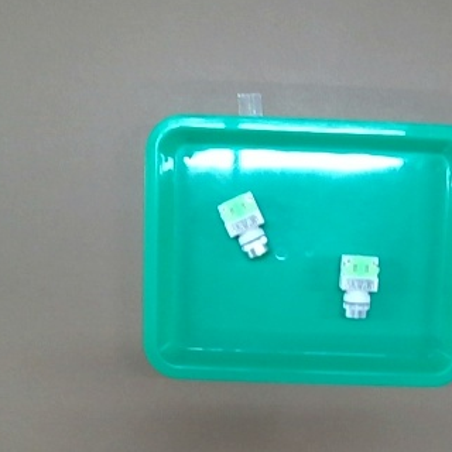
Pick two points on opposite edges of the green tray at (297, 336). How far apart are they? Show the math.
True size ~ 26.3 cm
Edges: (305, 382), (315, 118)
Size in the image = sqrt((315 - 305)**2 + (382 - 118)**2) = 264 px
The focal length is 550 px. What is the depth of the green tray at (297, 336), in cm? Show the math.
Distance = focal length * true size / size in the image = 550 * 26.3 / 264 = 54.8 cm
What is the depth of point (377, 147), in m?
0.560
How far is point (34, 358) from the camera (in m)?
0.579
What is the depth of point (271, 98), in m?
0.556
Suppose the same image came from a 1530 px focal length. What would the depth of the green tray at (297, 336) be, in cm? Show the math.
Distance = focal length * true size / size in the image = 1530 * 26.3 / 264 = 152.4 cm
